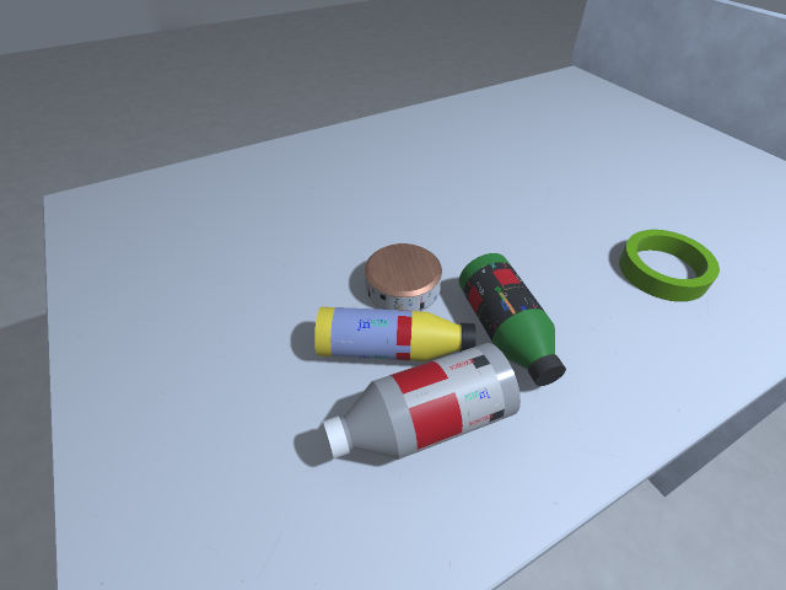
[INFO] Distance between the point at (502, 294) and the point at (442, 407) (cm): 14
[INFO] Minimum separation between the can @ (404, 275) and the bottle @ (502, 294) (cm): 2
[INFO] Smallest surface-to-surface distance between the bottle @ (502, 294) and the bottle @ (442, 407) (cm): 2
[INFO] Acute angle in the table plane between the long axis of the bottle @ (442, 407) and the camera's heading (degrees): 68
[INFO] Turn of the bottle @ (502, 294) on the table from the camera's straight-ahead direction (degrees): 18
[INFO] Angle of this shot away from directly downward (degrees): 43
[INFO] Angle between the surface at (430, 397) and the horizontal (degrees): 19
